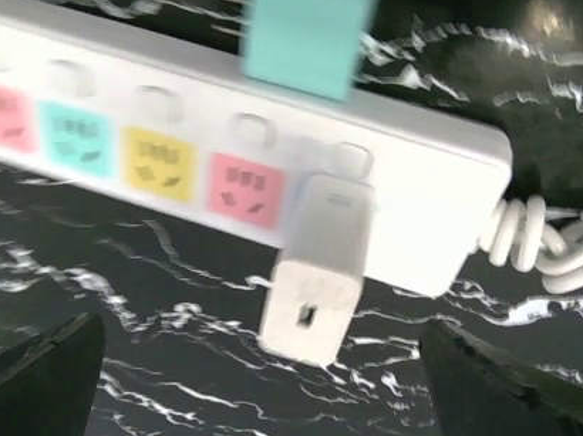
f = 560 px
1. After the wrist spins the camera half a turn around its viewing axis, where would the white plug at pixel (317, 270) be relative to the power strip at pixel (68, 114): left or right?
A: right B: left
B: left
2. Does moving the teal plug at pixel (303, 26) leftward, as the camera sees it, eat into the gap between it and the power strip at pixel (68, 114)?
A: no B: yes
B: yes
